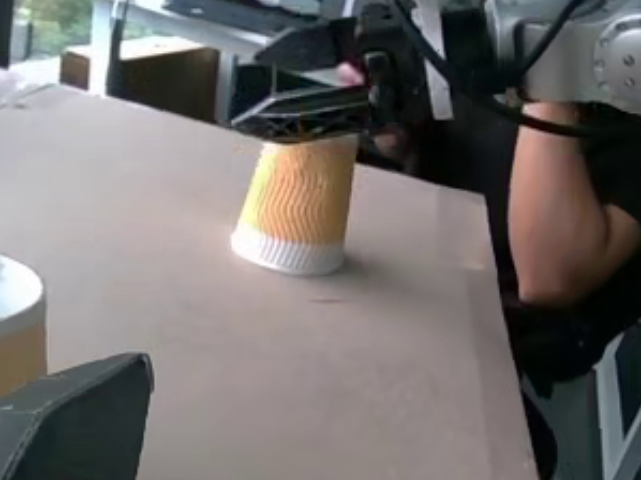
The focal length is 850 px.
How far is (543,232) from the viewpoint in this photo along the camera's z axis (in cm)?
86.0

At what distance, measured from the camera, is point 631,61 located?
420 mm

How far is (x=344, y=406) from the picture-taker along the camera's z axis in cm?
38.2

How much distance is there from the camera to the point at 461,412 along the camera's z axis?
0.40 m

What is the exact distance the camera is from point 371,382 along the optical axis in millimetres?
408

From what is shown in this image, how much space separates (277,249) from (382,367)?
109 millimetres

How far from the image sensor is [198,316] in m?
0.43

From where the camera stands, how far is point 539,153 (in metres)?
0.84

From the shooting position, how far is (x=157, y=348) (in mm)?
392

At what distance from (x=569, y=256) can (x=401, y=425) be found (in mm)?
535

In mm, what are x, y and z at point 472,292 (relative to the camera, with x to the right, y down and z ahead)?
(99, 34, 544)

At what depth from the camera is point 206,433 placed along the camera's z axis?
0.34m

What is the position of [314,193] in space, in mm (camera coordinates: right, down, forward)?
(-3, -25, 487)

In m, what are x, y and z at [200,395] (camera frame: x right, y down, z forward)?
(-0.051, 0.067, 0.364)

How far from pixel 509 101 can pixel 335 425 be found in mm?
242

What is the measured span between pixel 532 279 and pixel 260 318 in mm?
507

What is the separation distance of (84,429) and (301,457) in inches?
10.58

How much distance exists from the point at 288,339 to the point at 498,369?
0.376ft
